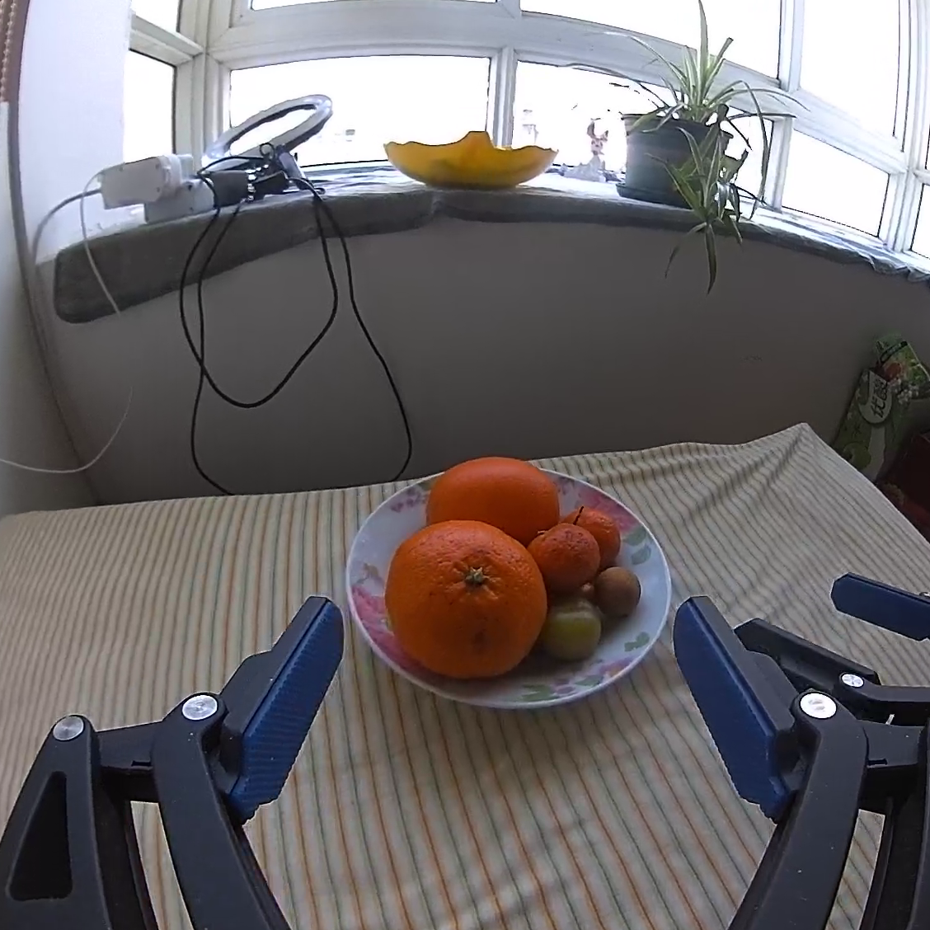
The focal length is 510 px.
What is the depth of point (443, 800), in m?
0.19
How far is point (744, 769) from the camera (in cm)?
6.8
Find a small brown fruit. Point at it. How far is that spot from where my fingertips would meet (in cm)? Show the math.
Where the fingertips would meet: at (508, 600), depth ≈ 13.1 cm
Small brown fruit: at (618, 589), depth ≈ 25.3 cm
Forward = object depth − fingertip depth = 25.3 − 13.1 = 12.2 cm
Right of the fingertips ≈ 5.7 cm
Down from the fingertips ≈ 2.8 cm
Straight-line distance = √(forward² + right² + down²) = √(12.2² + 5.7² + 2.8²) = 13.8 cm
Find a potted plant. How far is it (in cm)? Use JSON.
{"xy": [672, 143], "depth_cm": 44.0}
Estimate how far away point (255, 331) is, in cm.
44.6
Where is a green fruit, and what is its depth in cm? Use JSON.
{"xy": [573, 633], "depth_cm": 22.9}
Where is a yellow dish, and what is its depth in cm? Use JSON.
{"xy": [470, 161], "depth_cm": 41.9}
